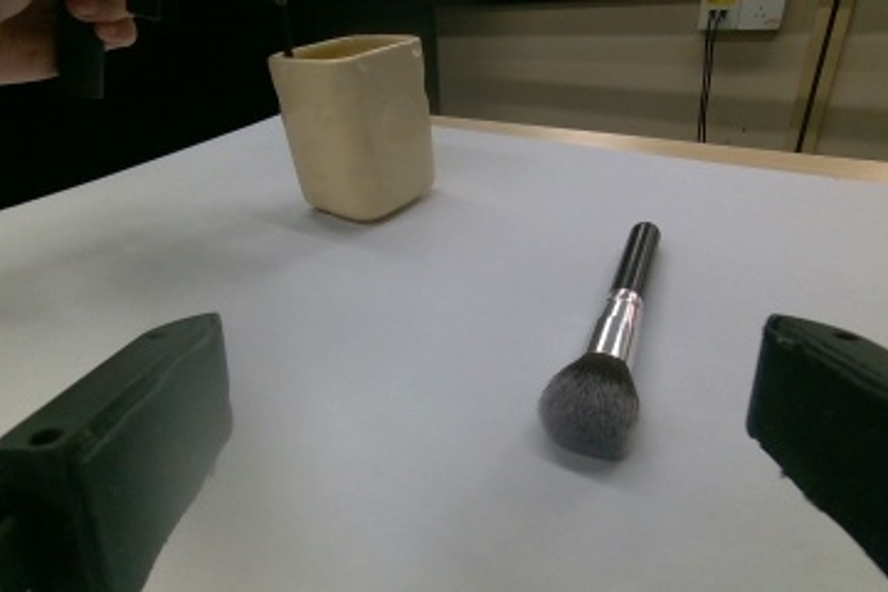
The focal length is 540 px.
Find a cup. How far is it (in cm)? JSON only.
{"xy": [349, 80], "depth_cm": 31.7}
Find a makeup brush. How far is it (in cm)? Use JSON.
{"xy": [590, 400], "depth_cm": 18.1}
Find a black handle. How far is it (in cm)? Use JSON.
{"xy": [632, 270], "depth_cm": 26.0}
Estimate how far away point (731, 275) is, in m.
0.272
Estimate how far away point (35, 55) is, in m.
0.320
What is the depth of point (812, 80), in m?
1.197
